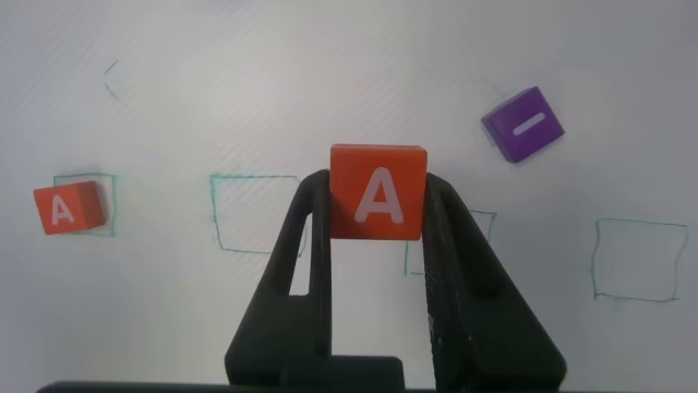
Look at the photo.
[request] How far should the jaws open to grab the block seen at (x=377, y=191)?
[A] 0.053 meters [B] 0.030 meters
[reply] B
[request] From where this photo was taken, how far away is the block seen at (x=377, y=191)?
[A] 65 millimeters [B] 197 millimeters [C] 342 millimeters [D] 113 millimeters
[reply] D
